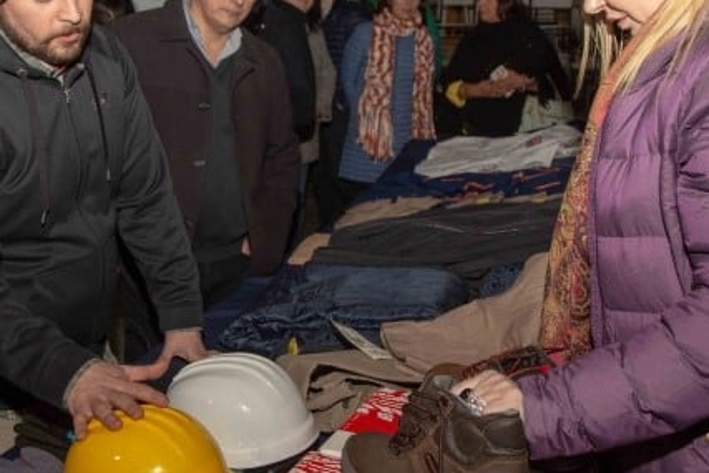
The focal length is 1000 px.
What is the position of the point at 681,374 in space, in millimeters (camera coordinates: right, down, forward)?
(405, 171, 1216)

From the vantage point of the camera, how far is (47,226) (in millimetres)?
2094

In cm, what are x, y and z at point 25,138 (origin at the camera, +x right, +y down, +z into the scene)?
(-64, -19, 198)

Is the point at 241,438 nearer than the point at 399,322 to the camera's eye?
Yes

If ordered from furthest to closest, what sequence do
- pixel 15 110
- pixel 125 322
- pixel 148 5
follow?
pixel 148 5 > pixel 125 322 > pixel 15 110

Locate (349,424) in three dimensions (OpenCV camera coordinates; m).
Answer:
(-0.01, 0.33, 1.76)

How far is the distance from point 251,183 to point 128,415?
179 cm

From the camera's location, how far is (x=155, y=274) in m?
2.43

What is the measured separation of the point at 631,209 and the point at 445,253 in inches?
65.8

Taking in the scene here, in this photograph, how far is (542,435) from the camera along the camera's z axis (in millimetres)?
1305

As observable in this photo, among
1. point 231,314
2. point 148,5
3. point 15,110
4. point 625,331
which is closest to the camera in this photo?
point 625,331

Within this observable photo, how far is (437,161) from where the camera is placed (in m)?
4.42

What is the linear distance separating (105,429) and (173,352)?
756 millimetres

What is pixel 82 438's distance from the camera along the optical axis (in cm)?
164

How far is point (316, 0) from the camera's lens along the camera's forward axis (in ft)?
18.1

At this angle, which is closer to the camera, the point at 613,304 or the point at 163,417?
the point at 613,304

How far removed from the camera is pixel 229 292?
3334 millimetres

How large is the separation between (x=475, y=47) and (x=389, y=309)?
12.9 ft

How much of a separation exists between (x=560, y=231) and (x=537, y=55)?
465cm

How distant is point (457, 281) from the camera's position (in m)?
2.70

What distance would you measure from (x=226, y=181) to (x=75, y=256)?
1174mm

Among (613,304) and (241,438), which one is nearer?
(613,304)

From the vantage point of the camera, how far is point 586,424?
4.16ft
